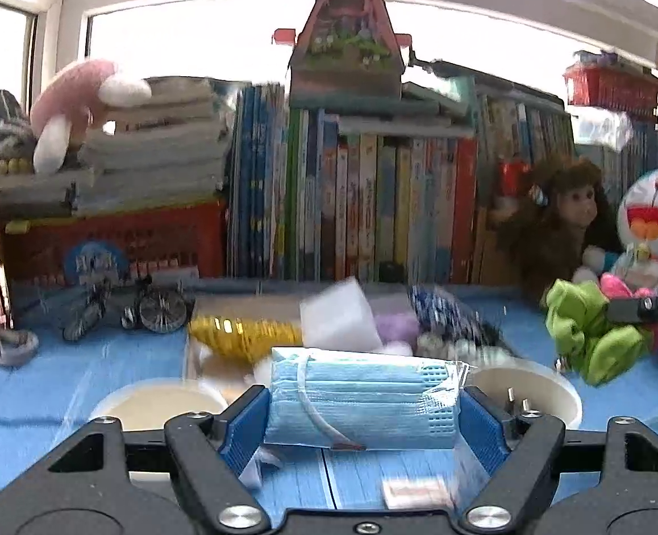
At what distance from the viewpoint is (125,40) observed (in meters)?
0.676

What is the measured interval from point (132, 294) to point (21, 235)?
0.666 ft

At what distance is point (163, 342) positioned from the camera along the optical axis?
0.445 metres

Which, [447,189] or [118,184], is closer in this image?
[118,184]

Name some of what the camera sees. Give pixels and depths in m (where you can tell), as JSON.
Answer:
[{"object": "red crate", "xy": [166, 241], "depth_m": 0.536}, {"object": "white foam block", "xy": [339, 317], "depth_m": 0.367}, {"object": "shallow tray", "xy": [194, 348]}]

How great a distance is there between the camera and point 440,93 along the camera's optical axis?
571 mm

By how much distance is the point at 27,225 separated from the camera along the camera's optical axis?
0.462m

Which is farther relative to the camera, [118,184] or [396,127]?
[396,127]

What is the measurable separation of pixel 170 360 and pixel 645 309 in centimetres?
41.3

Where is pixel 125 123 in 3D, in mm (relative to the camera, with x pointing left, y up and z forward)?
(270, 191, 494)

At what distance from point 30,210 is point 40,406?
12.23 inches

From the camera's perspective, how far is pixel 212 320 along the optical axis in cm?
39.2

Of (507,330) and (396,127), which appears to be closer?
(507,330)

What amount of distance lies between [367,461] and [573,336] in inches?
6.67

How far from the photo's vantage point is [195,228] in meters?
0.536

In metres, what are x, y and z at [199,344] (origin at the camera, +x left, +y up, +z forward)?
(0.131, -0.076, 0.411)

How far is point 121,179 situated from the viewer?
493 millimetres

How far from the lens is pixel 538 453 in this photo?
0.240 feet
